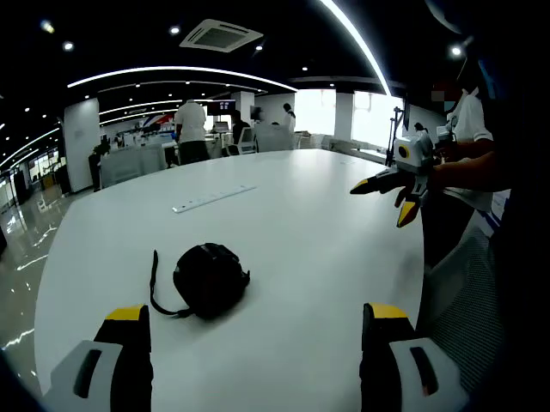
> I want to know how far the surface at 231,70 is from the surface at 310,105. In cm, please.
The distance of the surface at 231,70 from the surface at 310,105 is about 312.6 centimetres.
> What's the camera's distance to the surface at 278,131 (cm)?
From where the picture was taken, the surface at 278,131 is about 172.2 centimetres away.
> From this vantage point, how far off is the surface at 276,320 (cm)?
From the lens, the surface at 276,320 is about 21.1 centimetres away.
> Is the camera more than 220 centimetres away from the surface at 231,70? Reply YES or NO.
YES
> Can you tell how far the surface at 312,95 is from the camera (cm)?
The camera sees the surface at 312,95 at a depth of 540.5 centimetres.
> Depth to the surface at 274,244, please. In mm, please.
Along the camera's viewing axis, the surface at 274,244 is 359 millimetres out.
